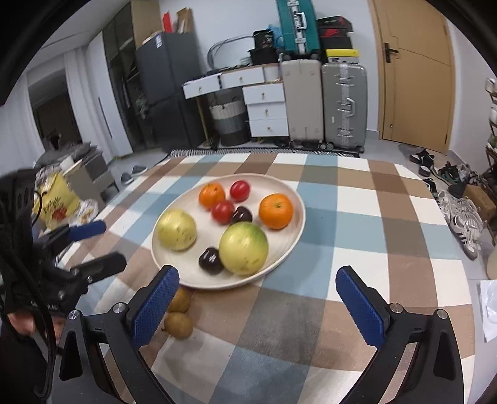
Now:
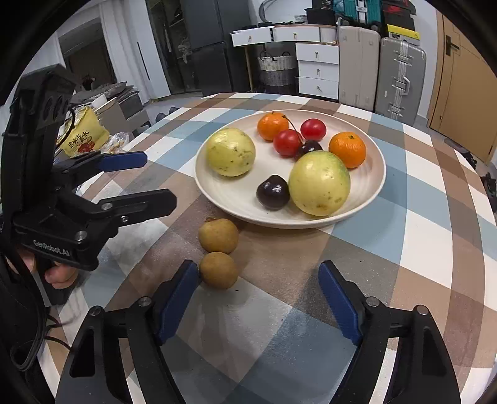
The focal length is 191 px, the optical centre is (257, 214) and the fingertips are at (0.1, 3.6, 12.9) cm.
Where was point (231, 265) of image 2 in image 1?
[187, 321]
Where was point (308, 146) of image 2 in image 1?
[239, 213]
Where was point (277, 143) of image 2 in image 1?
[213, 214]
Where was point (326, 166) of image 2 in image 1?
[240, 237]
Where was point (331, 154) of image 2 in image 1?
[247, 224]
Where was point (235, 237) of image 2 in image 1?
[187, 300]
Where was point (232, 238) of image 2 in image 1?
[184, 301]
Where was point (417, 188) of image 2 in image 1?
[348, 222]
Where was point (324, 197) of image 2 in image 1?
[242, 262]
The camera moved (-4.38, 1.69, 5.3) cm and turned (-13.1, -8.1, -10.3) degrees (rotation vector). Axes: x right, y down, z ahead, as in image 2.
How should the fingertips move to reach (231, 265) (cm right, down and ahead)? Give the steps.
Same point in image 1: (187, 321)
Lens distortion: too large to triangulate
Estimated depth ≈ 13.7 cm
Right of the camera = (x − centre x) × depth ÷ focal length = (231 − 257) × 13.7 ÷ 191 = -1.9 cm
Down from the camera = (y − centre y) × depth ÷ focal length = (265 − 214) × 13.7 ÷ 191 = 3.7 cm
From the fingertips = (right, down, depth) − fingertips = (-1.9, 3.7, 13.7) − (0.1, 3.6, 12.9) = (-2.0, 0.1, 0.8) cm
If I closed now, would that point be between the fingertips? maybe
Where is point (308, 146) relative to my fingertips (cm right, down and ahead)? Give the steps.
Same point in image 1: (239, 213)
Lens distortion: too large to triangulate
Estimated depth ≈ 21.2 cm
Right of the camera ≈ 6.0 cm
Down from the camera ≈ -8.2 cm
From the fingertips = (right, down, depth) − fingertips = (6.0, -8.2, 21.2) − (0.1, 3.6, 12.9) = (5.9, -11.8, 8.3) cm
If I closed now, would that point be between the fingertips? no
